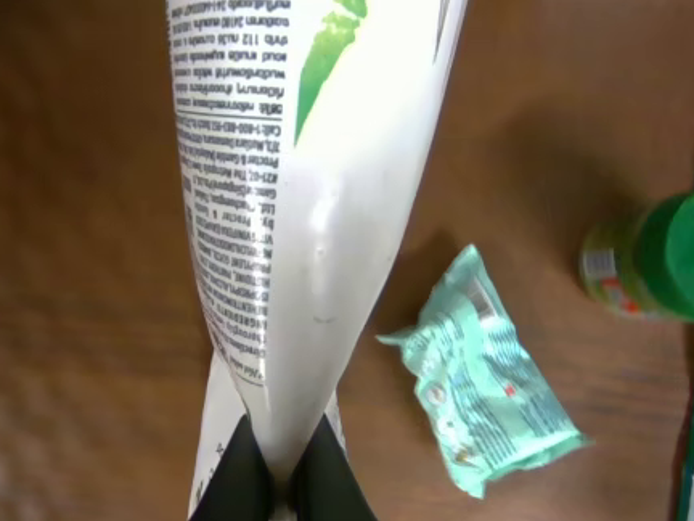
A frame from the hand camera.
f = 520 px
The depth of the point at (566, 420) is 308 mm.
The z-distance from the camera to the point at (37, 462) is 313 mm.
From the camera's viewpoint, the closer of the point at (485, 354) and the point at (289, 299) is the point at (289, 299).
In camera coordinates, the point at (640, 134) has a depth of 362 mm.
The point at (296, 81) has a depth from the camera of 68 mm.
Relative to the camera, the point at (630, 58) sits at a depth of 366 mm.
